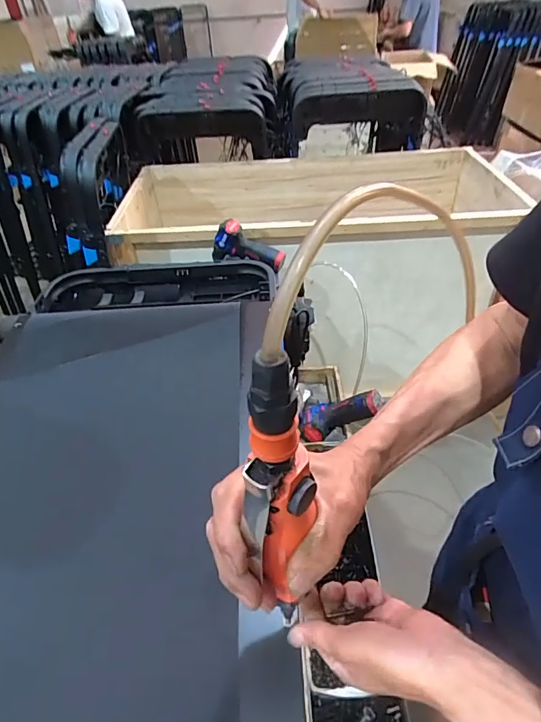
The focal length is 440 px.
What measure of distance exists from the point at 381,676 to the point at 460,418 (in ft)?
0.710

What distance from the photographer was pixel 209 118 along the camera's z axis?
166.8cm

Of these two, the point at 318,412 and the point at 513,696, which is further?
the point at 318,412

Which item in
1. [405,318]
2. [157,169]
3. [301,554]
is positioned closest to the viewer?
[301,554]

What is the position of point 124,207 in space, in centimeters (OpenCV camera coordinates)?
(-47.1, -49.7, 142.4)

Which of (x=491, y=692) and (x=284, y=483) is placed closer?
(x=284, y=483)

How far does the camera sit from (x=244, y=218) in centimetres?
194.2

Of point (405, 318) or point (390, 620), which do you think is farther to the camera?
point (405, 318)

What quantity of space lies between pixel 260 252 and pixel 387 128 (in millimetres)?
1129

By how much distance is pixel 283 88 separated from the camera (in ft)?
7.052

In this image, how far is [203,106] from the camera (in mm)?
1612

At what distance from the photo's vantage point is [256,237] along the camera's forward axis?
50.34 inches

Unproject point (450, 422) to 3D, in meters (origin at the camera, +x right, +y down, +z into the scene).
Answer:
(0.160, 0.055, 0.391)

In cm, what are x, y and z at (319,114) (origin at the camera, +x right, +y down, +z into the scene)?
(18.6, -93.1, 166.5)

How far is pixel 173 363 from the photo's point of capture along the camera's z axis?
750mm

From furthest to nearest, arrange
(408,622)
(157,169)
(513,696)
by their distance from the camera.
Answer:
1. (157,169)
2. (408,622)
3. (513,696)

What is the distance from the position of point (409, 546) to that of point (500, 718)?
3.959 feet

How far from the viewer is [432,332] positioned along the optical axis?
158.4cm

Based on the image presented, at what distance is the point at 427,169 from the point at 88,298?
145.2 cm

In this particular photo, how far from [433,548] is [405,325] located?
735mm

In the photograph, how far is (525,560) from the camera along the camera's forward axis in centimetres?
31.8

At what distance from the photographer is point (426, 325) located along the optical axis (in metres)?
1.559

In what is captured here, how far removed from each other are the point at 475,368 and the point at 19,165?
1.890 metres
